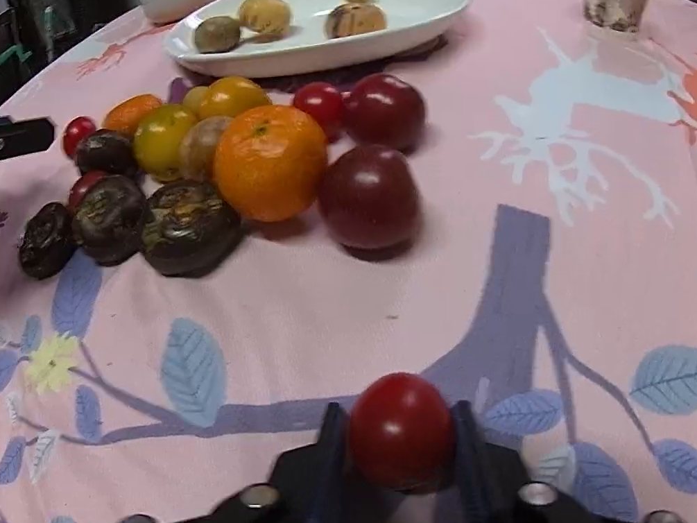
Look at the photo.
Width across the red cherry tomato at 401,428, please.

Somewhere near 2.8 centimeters.

depth of the red cherry tomato at 401,428

Maybe 10.3 centimeters.

